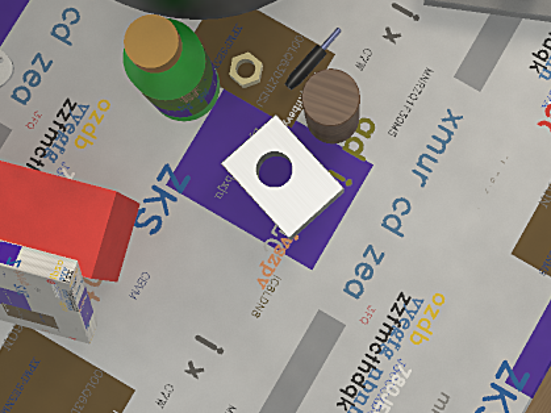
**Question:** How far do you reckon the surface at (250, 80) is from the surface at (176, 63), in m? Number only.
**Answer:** 0.10

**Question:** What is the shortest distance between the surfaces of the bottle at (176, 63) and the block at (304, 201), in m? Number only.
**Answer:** 0.03

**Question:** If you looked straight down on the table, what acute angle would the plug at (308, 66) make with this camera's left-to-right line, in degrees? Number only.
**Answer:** 49

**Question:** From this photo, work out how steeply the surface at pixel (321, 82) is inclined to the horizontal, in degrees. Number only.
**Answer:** 0

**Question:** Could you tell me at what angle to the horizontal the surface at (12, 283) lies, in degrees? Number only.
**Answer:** 68

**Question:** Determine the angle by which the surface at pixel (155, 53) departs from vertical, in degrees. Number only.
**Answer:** 90

